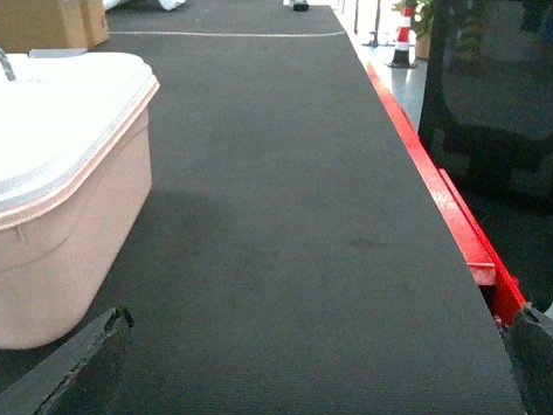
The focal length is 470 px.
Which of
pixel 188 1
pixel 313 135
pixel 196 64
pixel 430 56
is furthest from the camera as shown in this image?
pixel 188 1

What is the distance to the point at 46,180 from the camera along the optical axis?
0.295 m

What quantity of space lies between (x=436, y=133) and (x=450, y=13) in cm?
33.4

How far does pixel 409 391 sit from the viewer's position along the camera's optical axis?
359mm

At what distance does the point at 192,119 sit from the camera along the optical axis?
0.835 metres

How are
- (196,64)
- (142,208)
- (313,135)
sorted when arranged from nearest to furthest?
(142,208)
(313,135)
(196,64)

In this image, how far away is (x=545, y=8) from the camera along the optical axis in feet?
3.815

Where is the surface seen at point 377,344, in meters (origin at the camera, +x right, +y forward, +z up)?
(0.083, 0.388, -0.114)

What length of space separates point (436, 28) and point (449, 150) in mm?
347

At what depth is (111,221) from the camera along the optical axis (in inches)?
17.11

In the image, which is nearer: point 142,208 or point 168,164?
point 142,208

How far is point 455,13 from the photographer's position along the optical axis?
1.290 meters

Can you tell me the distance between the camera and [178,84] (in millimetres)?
1018

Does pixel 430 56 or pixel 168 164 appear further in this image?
pixel 430 56

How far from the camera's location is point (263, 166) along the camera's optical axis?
26.54 inches

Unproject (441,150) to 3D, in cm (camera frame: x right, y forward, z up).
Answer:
(49.4, 141.0, 17.2)

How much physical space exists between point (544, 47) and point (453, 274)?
0.994 metres

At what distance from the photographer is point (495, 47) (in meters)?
1.252

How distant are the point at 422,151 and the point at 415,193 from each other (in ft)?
0.486

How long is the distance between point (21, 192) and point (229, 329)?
0.199 meters

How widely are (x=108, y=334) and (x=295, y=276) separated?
0.372 metres

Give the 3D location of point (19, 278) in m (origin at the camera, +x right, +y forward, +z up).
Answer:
(-0.173, 0.312, -0.048)

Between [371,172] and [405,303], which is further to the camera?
[371,172]
